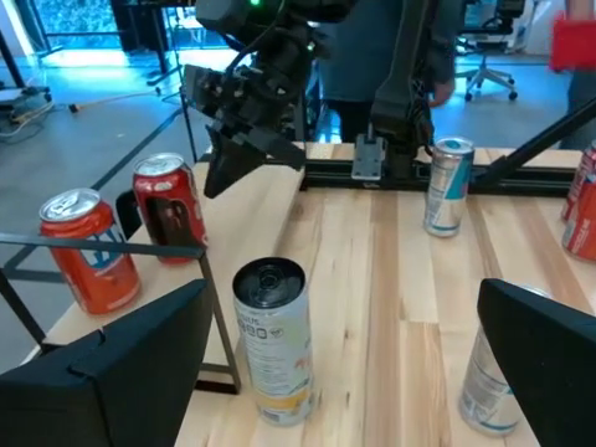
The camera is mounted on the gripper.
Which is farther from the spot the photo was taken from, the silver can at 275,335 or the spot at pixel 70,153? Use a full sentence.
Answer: Measured from the camera, the farther of the silver can at 275,335 and the spot at pixel 70,153 is the spot at pixel 70,153.
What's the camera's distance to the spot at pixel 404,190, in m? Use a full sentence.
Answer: The spot at pixel 404,190 appears at a camera distance of 0.714 m.
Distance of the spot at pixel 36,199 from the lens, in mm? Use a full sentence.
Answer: Measured from the camera, the spot at pixel 36,199 is 2380 mm away.
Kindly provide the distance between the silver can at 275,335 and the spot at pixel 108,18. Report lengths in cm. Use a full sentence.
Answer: The 3D distance between the silver can at 275,335 and the spot at pixel 108,18 comes to 536.6 cm.
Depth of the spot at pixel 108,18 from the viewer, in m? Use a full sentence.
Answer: The camera is separated from the spot at pixel 108,18 by 4.593 m.
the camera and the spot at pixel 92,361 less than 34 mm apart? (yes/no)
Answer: No.
